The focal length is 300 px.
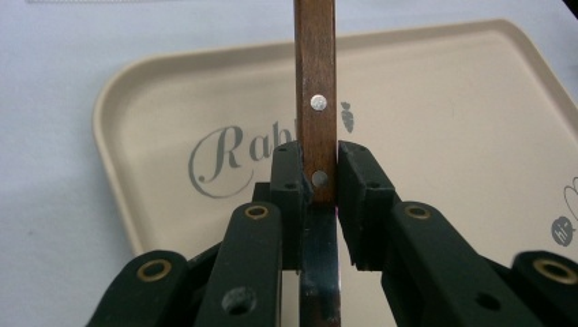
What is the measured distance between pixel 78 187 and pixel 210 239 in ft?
0.18

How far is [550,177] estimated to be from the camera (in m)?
0.24

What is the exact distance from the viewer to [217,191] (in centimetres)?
12.9

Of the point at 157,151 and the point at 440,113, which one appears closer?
the point at 157,151

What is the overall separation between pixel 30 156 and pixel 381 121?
0.17 metres

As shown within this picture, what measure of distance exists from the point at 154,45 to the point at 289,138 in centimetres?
8.1

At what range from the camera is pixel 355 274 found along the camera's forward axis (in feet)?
0.46

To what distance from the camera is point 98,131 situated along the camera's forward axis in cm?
10.8

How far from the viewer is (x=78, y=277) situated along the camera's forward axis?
4.04 inches

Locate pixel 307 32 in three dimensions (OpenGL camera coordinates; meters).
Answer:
(0.007, 0.045, -0.101)

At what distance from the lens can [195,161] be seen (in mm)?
130

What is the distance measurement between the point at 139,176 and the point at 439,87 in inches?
8.32

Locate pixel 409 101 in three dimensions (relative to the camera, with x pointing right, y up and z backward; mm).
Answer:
(84, 42, -202)

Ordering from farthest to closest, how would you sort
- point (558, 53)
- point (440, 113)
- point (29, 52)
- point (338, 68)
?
point (558, 53) > point (440, 113) > point (338, 68) > point (29, 52)

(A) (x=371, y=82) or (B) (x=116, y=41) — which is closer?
(B) (x=116, y=41)

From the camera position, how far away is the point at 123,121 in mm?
123

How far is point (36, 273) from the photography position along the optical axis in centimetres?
9.9

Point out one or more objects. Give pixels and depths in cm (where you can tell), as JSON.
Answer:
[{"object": "dark blade", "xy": [321, 273]}, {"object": "tray", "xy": [438, 136], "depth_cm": 20.1}, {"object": "riveted handle", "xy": [314, 102], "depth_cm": 9.8}]
